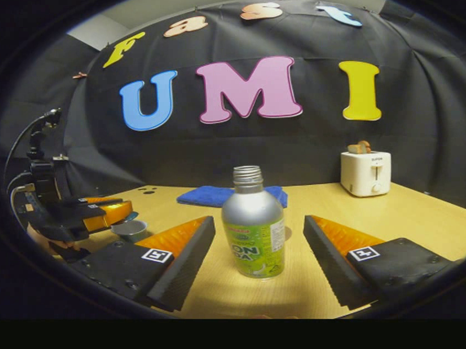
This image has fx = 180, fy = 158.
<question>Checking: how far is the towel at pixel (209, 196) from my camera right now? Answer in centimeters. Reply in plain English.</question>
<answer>The camera sees the towel at pixel (209, 196) at a depth of 54.9 centimeters.</answer>
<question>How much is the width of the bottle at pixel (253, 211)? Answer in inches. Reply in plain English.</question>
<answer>To grasp the bottle at pixel (253, 211), the gripper must open about 2.3 inches.</answer>
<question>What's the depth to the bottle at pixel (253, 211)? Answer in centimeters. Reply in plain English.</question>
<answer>The camera is separated from the bottle at pixel (253, 211) by 16.0 centimeters.</answer>
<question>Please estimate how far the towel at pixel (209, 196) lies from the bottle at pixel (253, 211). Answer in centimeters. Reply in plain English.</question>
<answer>Between the towel at pixel (209, 196) and the bottle at pixel (253, 211), the distance is 41.5 centimeters.</answer>
